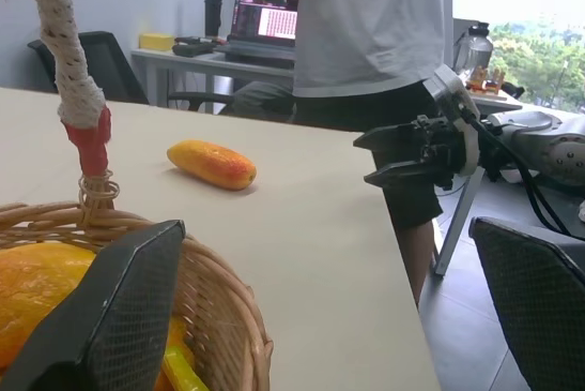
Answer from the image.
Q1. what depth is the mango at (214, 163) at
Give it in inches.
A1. It's 19.3 in away.

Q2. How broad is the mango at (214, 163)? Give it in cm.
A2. Best guess: 4.3 cm.

